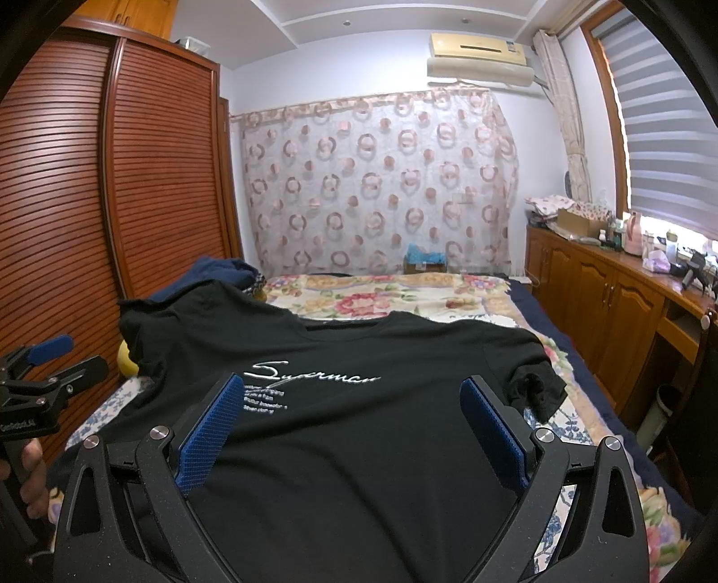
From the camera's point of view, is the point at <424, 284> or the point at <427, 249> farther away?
the point at <427, 249>

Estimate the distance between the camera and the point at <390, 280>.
approx. 153 centimetres

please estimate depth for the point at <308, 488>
approx. 21 centimetres

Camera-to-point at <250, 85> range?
approx. 181 centimetres

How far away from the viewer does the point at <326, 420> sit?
approx. 28 centimetres

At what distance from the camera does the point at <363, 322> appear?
approx. 50 centimetres

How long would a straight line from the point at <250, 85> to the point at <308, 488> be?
approx. 277 centimetres

